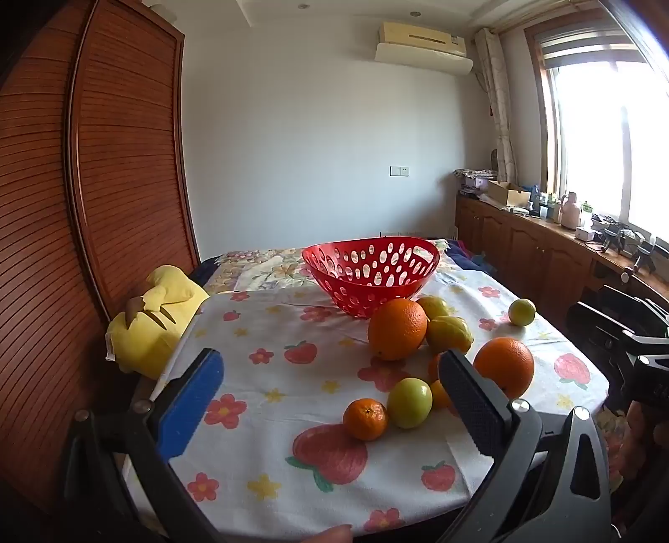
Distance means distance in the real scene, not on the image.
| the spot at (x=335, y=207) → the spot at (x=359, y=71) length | 1.25 m |
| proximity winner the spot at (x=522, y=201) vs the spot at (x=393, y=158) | The spot at (x=522, y=201) |
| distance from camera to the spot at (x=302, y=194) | 2.08 m |
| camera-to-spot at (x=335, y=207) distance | 2.15 m |
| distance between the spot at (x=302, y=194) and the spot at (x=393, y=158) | 0.84 m |
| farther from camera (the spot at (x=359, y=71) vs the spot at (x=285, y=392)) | The spot at (x=359, y=71) |
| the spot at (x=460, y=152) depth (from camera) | 1.95 m |
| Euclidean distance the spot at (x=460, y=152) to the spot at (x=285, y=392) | 2.43 m |
